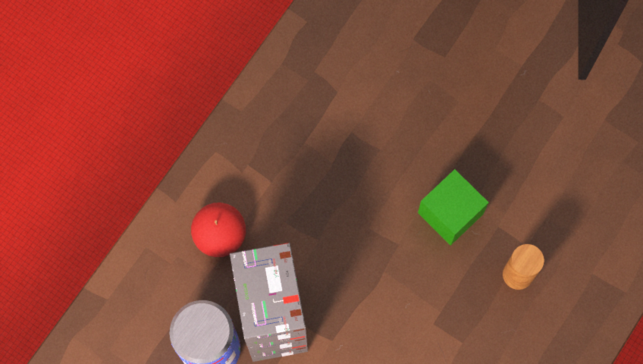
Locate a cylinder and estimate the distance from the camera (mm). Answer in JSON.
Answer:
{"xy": [523, 266], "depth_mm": 1438}

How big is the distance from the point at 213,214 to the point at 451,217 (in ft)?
0.862

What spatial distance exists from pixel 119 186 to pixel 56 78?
252 millimetres

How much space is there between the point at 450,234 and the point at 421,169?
97 mm

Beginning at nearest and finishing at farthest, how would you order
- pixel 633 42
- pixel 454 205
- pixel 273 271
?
1. pixel 273 271
2. pixel 454 205
3. pixel 633 42

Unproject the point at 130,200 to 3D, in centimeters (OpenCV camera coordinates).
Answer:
(-36.0, 3.5, 251.4)

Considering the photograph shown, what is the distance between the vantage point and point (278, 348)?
143.0 cm

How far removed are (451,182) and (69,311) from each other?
452mm

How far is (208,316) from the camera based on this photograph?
1.378 meters

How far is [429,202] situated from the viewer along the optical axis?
58.32 inches

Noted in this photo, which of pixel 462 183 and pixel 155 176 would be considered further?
pixel 155 176

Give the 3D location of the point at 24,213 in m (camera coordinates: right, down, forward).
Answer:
(-0.556, 0.059, 2.508)

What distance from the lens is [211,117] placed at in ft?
5.136

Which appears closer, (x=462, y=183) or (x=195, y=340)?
(x=195, y=340)

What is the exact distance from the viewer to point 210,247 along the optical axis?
4.844ft

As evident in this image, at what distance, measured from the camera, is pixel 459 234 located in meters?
1.503

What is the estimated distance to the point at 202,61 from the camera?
258.9 centimetres

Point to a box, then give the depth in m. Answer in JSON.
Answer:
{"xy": [269, 302], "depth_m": 1.341}

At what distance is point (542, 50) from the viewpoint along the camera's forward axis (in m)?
1.587
